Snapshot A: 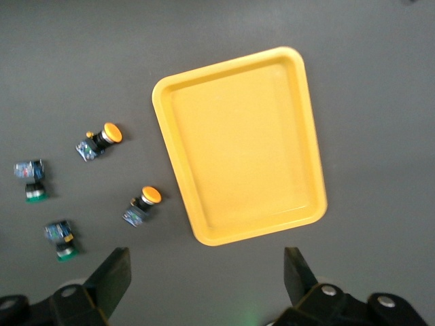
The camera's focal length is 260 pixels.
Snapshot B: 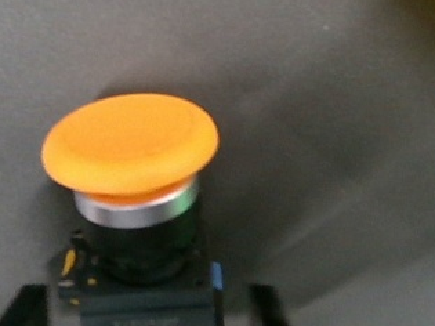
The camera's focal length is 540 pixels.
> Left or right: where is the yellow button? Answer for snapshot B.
left
